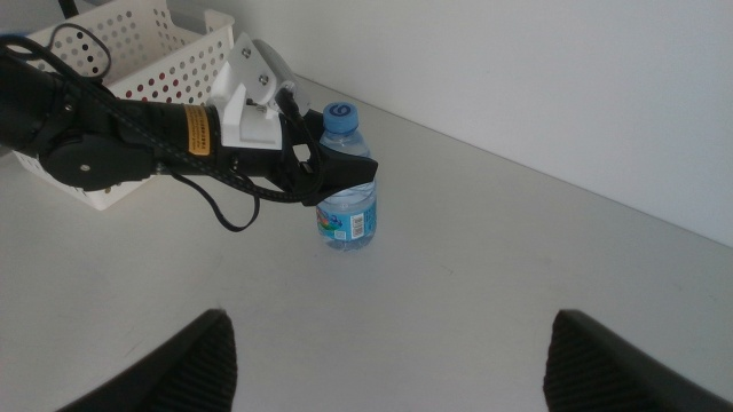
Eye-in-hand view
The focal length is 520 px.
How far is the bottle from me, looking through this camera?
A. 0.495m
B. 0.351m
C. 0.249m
A

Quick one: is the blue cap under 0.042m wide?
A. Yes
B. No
A

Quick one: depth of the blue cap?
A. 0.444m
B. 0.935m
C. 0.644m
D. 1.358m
A

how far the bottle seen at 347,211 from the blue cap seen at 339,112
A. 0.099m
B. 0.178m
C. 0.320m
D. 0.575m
A

